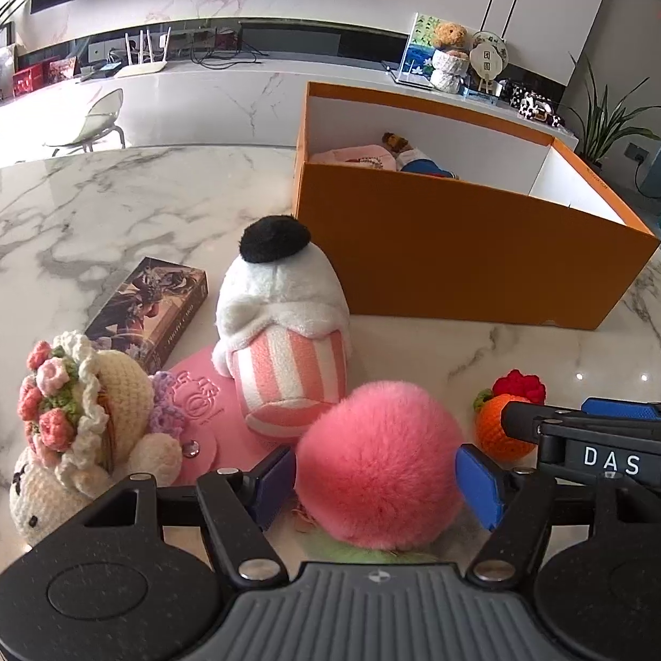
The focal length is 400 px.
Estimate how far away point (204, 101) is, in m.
1.115
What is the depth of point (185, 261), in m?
0.295
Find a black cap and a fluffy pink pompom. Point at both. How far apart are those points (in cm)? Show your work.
Black cap: pixel (273, 238), depth ≈ 17.4 cm
Fluffy pink pompom: pixel (374, 463), depth ≈ 14.7 cm
Difference across the image ≈ 10.5 cm
Depth difference = 17.4 - 14.7 = 2.7 cm
Distance = √(difference across the image² + depth difference²) = √(10.5² + 2.7²) = 10.8 cm
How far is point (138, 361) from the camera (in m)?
0.206
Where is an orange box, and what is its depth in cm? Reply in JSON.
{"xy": [529, 238], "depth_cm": 25.6}
